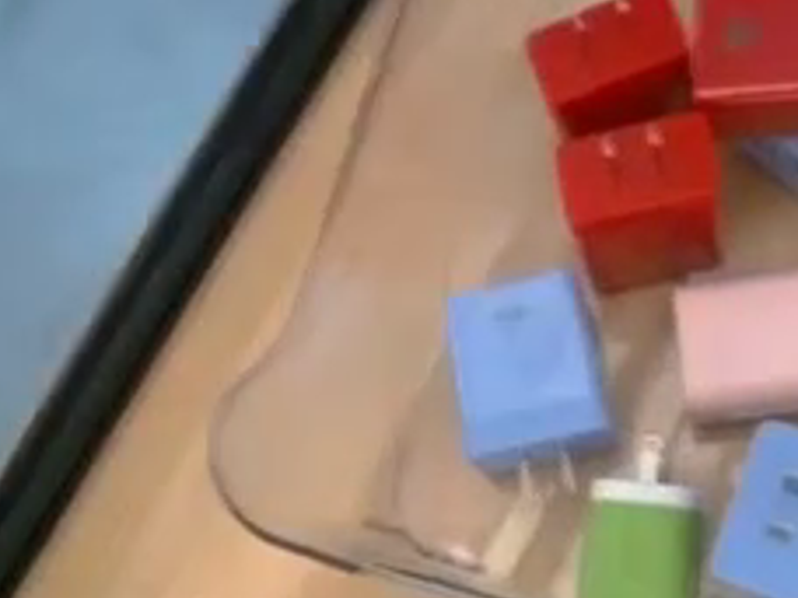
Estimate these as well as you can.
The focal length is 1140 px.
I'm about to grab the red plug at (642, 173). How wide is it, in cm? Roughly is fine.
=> 4 cm.
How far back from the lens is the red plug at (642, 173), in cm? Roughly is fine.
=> 33 cm.
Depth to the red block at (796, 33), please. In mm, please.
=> 328 mm.
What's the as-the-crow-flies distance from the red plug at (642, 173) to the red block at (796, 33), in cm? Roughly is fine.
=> 6 cm.
